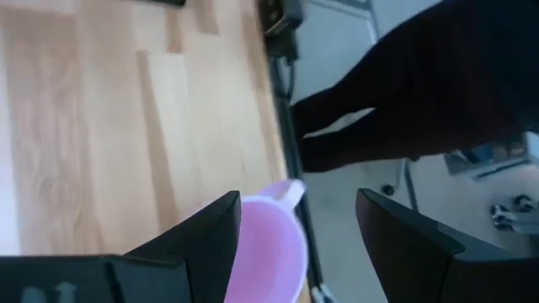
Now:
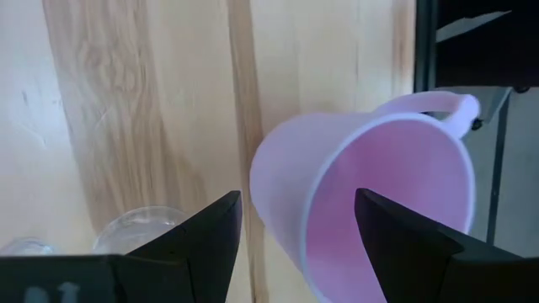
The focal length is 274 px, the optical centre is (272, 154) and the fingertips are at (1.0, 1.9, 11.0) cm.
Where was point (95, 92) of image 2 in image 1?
[45, 209]
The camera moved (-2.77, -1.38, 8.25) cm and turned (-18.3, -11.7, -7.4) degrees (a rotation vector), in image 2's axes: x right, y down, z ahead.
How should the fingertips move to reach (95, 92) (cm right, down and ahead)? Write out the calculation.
Match in image 1: (45, 209)
Lens distortion: small
Corrected for the turn = (45, 209) rotated by (18.3, 11.7, 7.4) degrees = (127, 96)
Disparity in x = 127 - 95 = 32 px
Pixels from centre = 127 - 272 = -145 px
Depth = (focal length * move right - pixels from centre * move ahead) / disparity = (274 * (-2.77) - (-145) * 8.25) / 32 = (-758.98 - (-1196.25)) / 32 = 437.27 / 32 = 13.7 cm
Right of the camera = (x - centre x) * depth / focal length = (95 - 272) * 13.7 / 274 = -8.8 cm
Down from the camera = (y - centre y) * depth / focal length = (92 - 154) * 13.7 / 274 = -3.1 cm
From the fingertips = (right, down, depth) - fingertips = (-8.8, -3.1, 13.7) - (1.0, 1.9, 11.0) = (-9.8, -5.0, 2.7) cm
Would closing now pinch that exact spot? no
